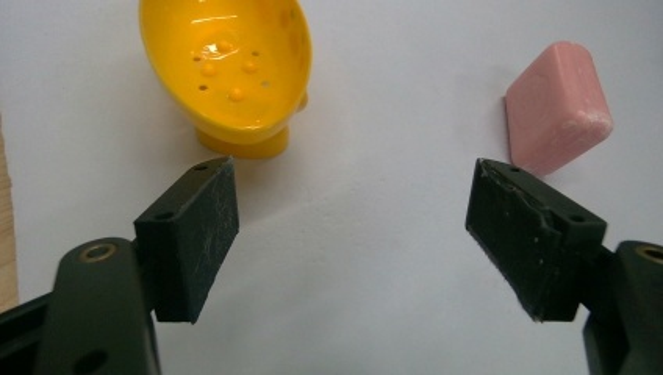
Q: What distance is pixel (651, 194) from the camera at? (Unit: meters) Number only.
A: 0.244
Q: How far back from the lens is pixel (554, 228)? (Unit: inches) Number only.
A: 2.9
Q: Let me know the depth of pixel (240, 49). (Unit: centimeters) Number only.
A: 18.8
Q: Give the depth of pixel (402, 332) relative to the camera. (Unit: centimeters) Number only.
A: 15.7
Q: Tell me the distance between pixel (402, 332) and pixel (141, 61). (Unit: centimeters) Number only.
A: 20.8
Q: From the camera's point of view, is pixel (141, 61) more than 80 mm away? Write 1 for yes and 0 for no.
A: 1
